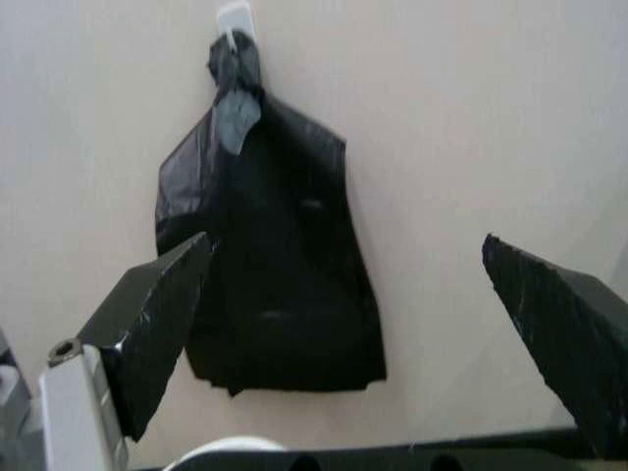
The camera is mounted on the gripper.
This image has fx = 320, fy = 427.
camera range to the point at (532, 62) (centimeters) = 42.6
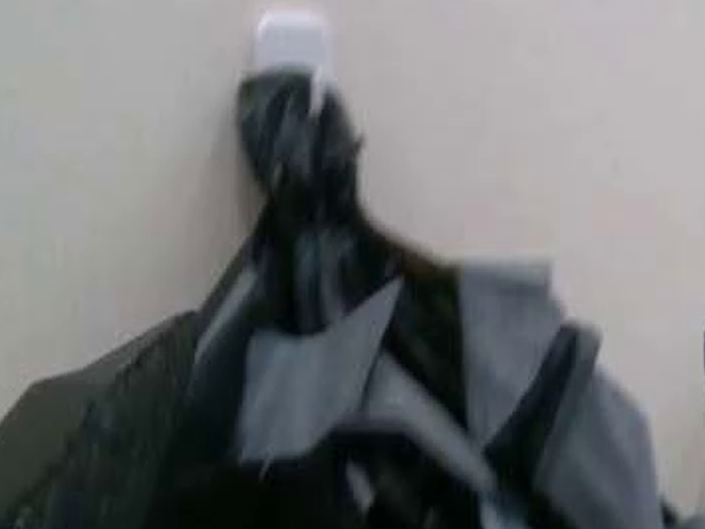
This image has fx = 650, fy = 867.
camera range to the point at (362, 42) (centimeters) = 46.4
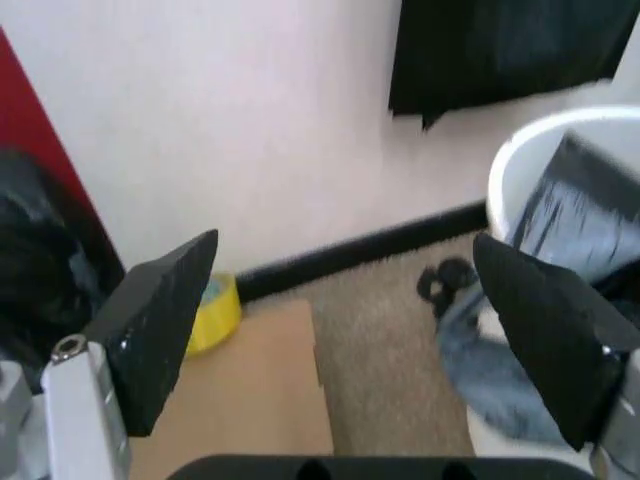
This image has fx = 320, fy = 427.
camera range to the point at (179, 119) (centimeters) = 43.0
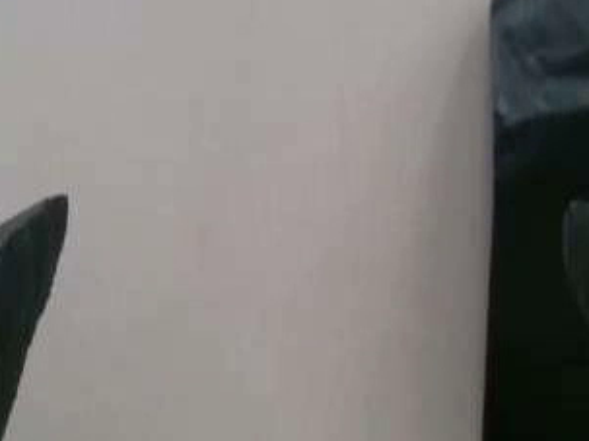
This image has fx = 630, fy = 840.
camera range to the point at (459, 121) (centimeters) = 48.1
